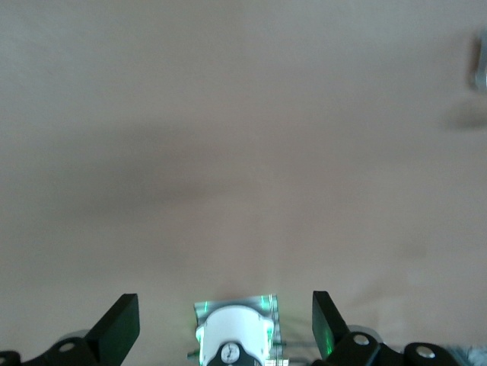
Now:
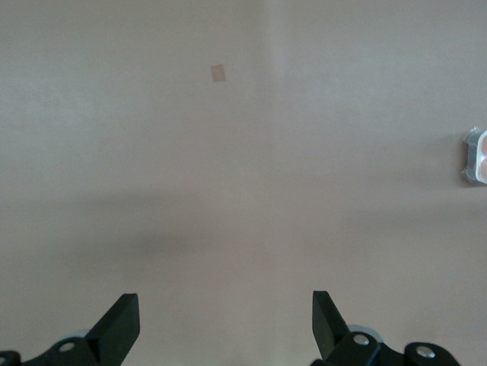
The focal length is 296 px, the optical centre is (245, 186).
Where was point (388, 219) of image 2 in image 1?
[381, 138]
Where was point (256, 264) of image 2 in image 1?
[238, 196]
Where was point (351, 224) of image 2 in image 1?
[340, 146]
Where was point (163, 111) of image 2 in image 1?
[110, 25]
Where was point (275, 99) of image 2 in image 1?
out of view
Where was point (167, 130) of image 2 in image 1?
[119, 50]
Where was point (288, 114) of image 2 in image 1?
[261, 18]
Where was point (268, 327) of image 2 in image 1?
[257, 256]
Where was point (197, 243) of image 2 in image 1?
[173, 178]
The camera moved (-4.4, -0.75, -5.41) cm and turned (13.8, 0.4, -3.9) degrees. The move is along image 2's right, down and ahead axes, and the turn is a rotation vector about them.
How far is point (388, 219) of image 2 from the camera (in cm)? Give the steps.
Match in image 1: (381, 138)
Lens distortion: small
Without the rotation = (381, 138) rotated by (-13.8, -0.4, 3.9) degrees = (378, 219)
Disparity in x = 378 - 388 = -10 px
Pixels from centre = 378 - 245 = 133 px
Depth = (focal length * move right - pixels from centre * move ahead) / disparity = (296 * (-4.4) - 133 * (-5.41)) / (-10) = (-1302.4 - (-719.53)) / (-10) = -582.87 / (-10) = 58.3 cm
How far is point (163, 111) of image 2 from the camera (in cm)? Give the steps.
Match in image 1: (110, 25)
Lens distortion: small
Without the rotation = (110, 25) rotated by (-13.8, -0.4, 3.9) degrees = (128, 100)
Disparity in x = 128 - 163 = -35 px
Pixels from centre = 128 - 245 = -117 px
Depth = (focal length * move right - pixels from centre * move ahead) / disparity = (296 * (-4.4) - (-117) * (-5.41)) / (-35) = (-1302.4 - 632.97) / (-35) = -1935.37 / (-35) = 55.3 cm
